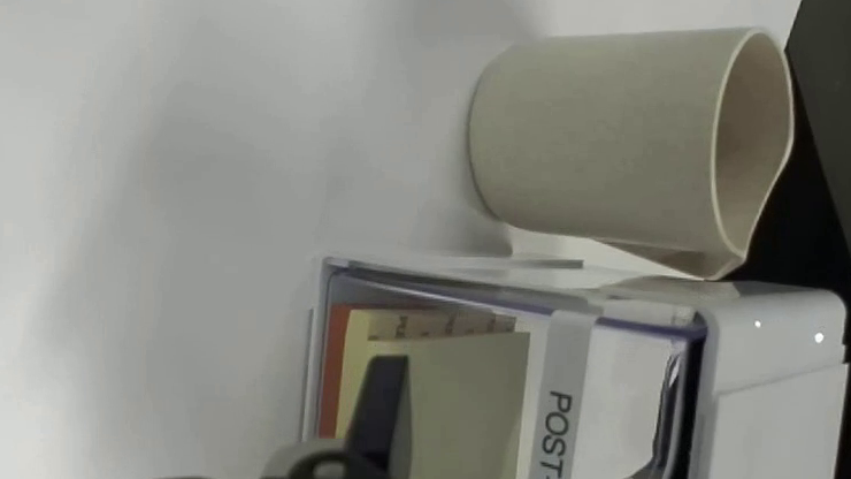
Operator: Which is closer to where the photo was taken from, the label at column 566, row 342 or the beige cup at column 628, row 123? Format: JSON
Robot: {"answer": "label"}
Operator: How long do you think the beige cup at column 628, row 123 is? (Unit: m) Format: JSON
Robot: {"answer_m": 0.123}
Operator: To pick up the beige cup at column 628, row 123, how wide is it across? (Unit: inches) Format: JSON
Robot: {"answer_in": 3.0}
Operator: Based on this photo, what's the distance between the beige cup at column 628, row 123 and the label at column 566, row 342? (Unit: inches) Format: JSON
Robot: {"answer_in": 4.0}
